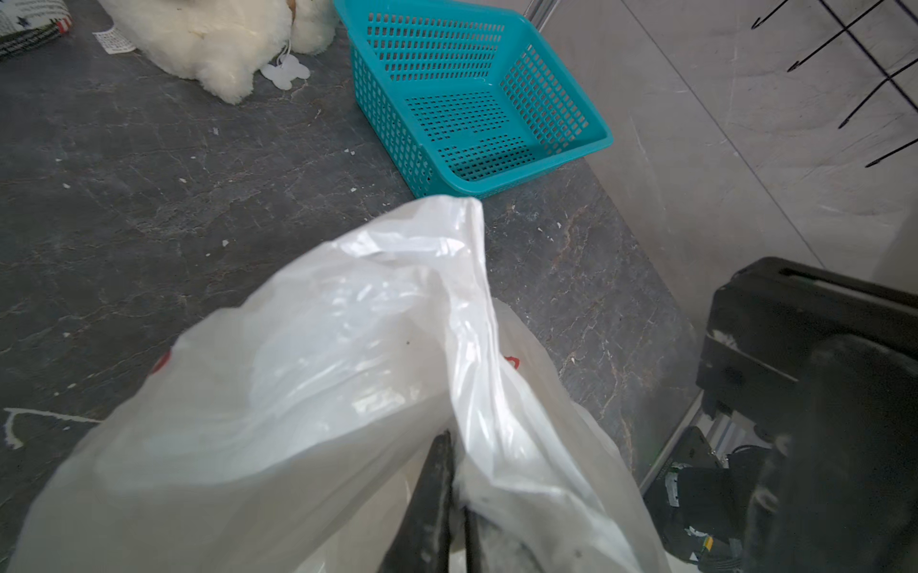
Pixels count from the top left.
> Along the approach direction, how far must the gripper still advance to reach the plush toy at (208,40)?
I'd say 302mm.
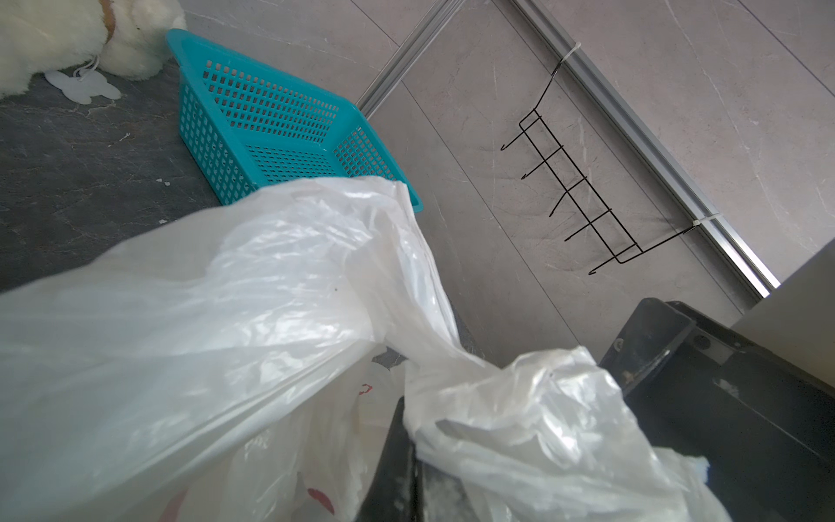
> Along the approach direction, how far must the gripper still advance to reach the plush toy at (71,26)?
I'd say 271mm.
